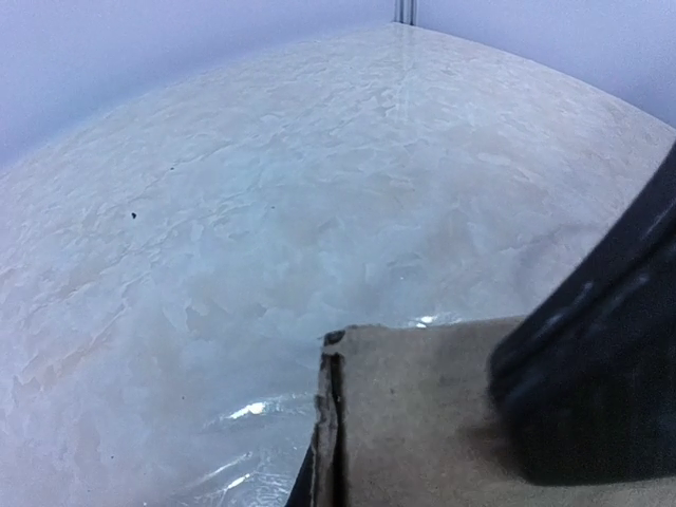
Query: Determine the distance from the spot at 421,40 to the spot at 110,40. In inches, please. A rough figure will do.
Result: That's roughly 17 inches.
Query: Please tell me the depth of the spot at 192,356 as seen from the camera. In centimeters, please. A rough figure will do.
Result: Somewhere near 15 centimeters.
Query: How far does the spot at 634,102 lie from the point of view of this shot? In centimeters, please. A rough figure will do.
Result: Somewhere near 39 centimeters.
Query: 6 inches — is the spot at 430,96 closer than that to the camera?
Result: No.
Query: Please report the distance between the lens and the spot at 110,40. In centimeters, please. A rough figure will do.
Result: Estimated at 34 centimeters.
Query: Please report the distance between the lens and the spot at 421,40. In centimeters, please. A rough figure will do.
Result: It's 49 centimeters away.
